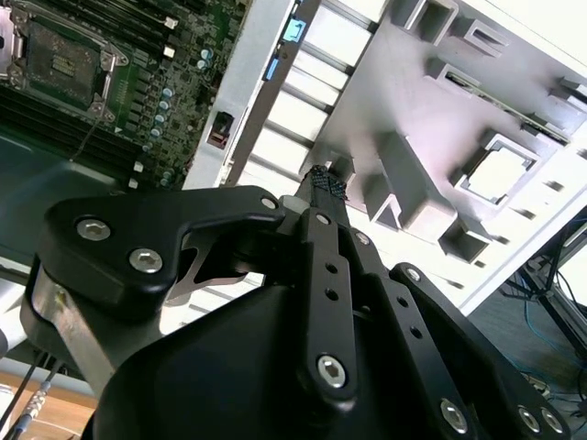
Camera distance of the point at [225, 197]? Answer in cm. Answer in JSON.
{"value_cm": 10.6}
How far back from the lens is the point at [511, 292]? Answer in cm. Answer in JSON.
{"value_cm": 154.3}
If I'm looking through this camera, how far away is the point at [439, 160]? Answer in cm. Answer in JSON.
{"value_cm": 36.8}
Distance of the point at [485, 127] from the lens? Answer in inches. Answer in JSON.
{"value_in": 13.7}
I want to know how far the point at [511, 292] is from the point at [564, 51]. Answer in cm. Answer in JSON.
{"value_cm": 149.2}
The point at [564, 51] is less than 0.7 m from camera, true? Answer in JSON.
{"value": true}
